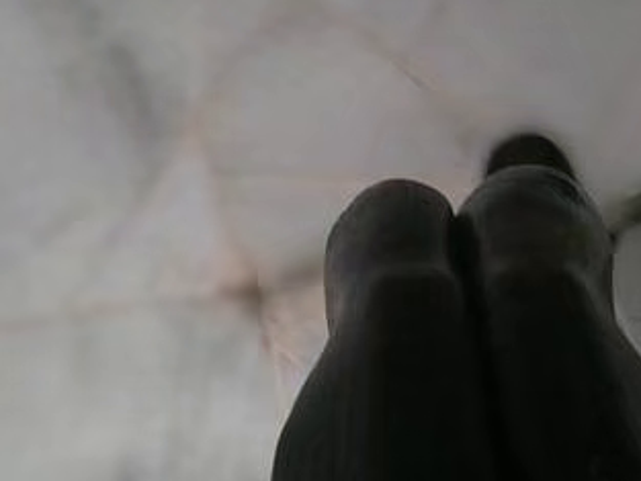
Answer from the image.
Is pixel (297, 416) nearer the camera than pixel (39, 150) is?
Answer: Yes.
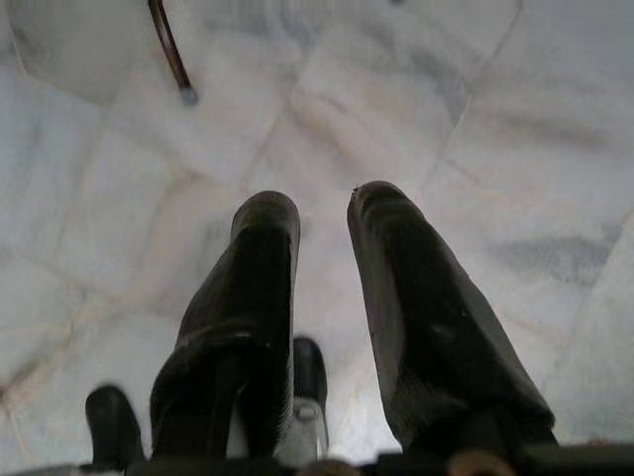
Is pixel (30, 61) nearer the camera than pixel (499, 428) is?
Answer: No.
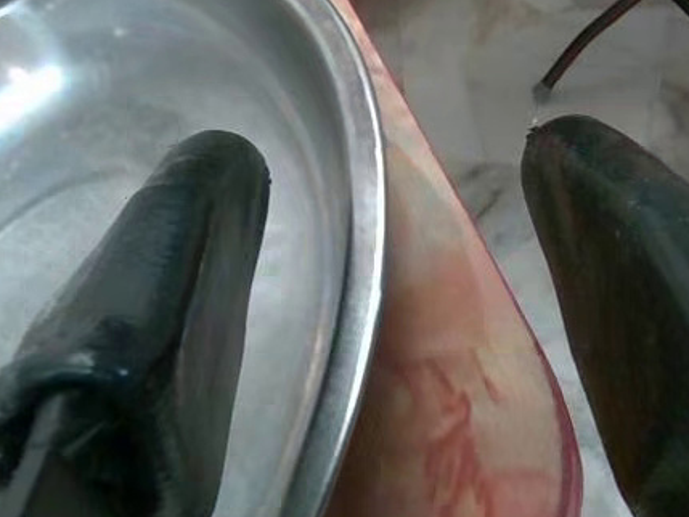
Is pixel (387, 415) nearer the camera than pixel (251, 268) is?
Answer: No.
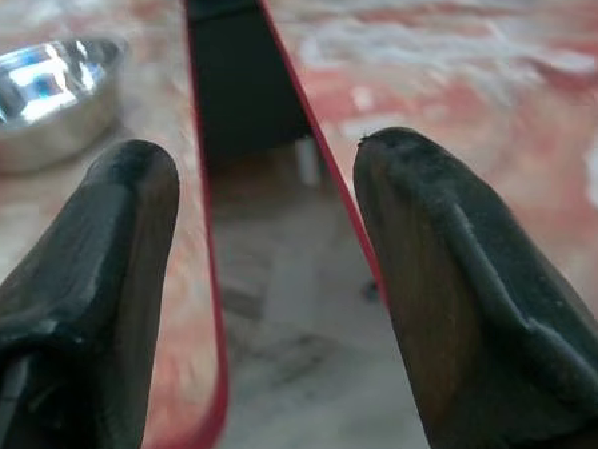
Is pixel (184, 131) nearer the camera than pixel (451, 249) is?
Answer: No.
